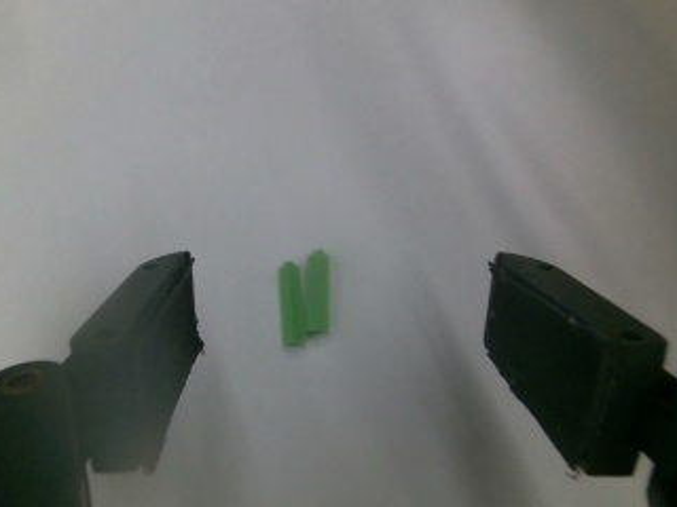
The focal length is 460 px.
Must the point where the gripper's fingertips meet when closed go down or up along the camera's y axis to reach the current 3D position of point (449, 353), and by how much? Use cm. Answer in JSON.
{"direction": "down", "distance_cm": 2.3}

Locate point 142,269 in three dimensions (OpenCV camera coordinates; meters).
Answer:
(-0.039, 0.003, 0.090)

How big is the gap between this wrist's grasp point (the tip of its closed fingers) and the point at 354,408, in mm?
43

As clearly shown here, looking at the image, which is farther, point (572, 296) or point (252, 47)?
point (252, 47)

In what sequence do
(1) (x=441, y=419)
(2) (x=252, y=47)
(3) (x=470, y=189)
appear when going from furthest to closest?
(2) (x=252, y=47) > (3) (x=470, y=189) > (1) (x=441, y=419)

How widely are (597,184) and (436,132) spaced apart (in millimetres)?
52

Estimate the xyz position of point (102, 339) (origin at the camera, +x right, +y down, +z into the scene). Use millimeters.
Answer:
(-35, 13, 66)

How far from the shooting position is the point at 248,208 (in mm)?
153

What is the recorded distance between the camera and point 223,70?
171mm

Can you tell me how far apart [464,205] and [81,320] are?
0.424 ft

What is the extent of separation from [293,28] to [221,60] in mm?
30

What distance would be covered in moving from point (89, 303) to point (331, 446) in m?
0.090

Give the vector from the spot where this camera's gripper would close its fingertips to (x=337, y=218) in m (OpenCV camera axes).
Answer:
(0.000, -0.018, 0.038)

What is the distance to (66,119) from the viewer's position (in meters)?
0.168

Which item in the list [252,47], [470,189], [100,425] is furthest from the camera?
[252,47]

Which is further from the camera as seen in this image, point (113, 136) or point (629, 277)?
point (113, 136)

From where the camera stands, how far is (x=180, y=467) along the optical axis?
0.424 feet

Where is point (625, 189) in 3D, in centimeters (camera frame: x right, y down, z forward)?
(8.8, -2.0, 14.8)

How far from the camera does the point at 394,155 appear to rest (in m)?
0.156

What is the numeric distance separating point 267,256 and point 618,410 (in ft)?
0.335

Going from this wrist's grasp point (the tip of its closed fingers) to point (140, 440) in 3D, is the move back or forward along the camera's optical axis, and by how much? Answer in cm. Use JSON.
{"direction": "back", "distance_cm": 4.3}

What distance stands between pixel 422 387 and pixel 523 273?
5.6cm

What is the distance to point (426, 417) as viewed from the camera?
13.1cm

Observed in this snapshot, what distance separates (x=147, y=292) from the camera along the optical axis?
0.079m

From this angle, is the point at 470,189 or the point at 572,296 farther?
the point at 470,189

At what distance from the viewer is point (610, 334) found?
7.0 cm

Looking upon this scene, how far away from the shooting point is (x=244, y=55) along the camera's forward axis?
6.77 inches
